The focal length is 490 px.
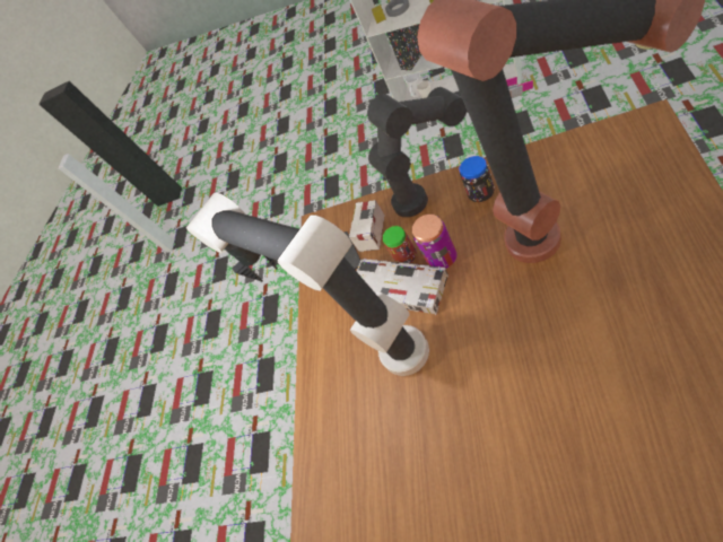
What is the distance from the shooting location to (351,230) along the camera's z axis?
138.8cm

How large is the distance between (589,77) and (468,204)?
1.404m

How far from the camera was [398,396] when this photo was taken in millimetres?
1161

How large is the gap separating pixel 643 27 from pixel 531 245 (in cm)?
50.6

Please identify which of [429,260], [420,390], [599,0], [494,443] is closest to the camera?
[599,0]

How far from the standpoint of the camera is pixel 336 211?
1.559 metres

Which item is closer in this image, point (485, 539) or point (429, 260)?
point (485, 539)

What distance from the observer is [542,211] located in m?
1.066

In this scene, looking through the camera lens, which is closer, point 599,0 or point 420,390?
point 599,0

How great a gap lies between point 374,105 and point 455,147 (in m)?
1.288

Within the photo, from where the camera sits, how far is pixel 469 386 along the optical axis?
3.630 ft

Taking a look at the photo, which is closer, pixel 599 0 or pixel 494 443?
pixel 599 0

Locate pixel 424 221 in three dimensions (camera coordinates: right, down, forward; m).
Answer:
(0.154, -0.120, 1.211)

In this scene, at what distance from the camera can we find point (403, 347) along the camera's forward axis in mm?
1122

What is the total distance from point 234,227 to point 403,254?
47.8 cm

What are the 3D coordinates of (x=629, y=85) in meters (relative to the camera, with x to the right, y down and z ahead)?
(1.186, -0.821, 2.185)

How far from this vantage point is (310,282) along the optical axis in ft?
2.853

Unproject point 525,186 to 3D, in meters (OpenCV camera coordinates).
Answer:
(0.334, -0.171, 1.005)

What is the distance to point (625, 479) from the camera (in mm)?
905

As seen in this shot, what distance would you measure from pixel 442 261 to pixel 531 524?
60.9 cm

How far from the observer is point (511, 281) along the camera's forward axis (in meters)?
1.198

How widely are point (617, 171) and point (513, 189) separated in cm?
41.3

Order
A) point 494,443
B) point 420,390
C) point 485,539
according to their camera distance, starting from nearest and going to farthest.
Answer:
point 485,539, point 494,443, point 420,390
